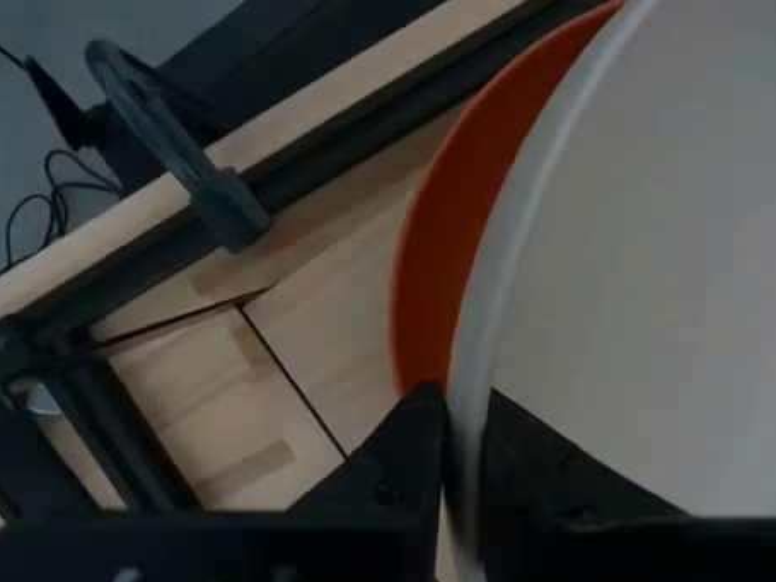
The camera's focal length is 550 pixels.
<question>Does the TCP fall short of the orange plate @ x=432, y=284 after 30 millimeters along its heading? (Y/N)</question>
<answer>Y</answer>
